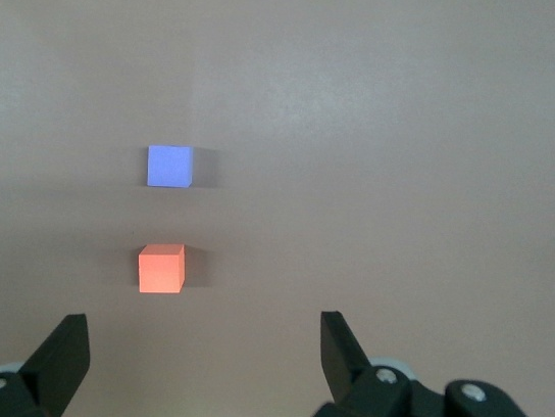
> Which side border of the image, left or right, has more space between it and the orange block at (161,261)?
right
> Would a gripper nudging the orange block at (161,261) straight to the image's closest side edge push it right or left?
left
